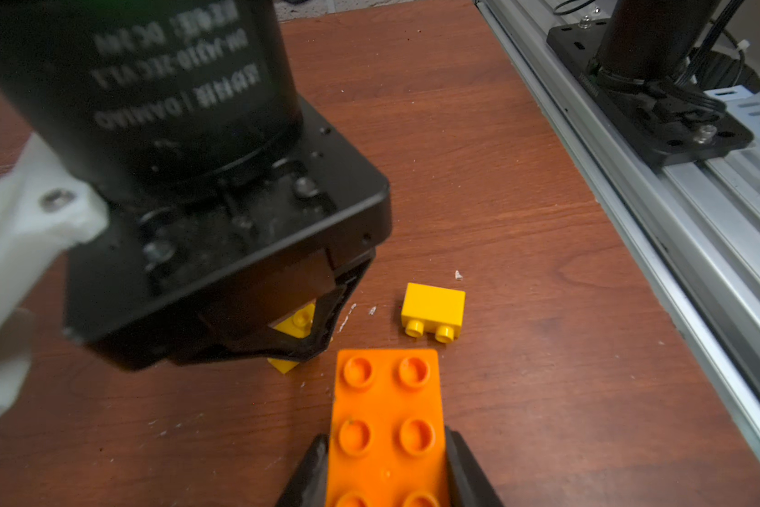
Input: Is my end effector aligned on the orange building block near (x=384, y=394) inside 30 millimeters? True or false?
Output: true
